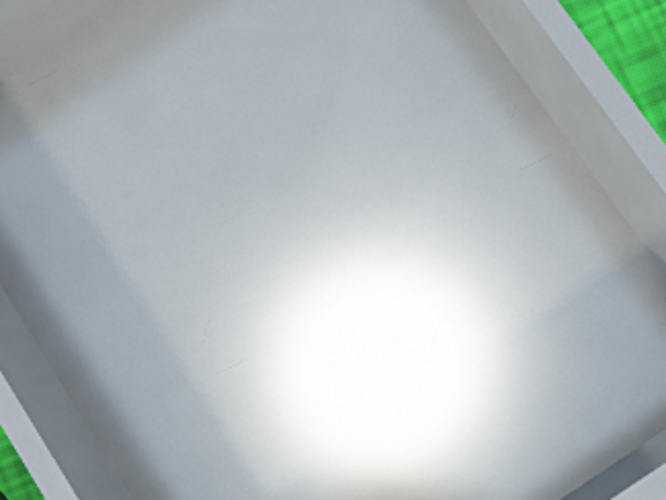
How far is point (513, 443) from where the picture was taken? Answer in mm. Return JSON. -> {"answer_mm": 275}
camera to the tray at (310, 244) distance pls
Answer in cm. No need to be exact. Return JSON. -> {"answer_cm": 29}
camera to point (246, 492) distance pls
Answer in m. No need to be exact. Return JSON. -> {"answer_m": 0.28}
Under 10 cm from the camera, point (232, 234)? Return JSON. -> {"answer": false}
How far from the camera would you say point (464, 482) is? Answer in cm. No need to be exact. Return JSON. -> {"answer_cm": 27}
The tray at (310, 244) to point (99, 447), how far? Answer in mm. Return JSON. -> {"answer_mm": 90}
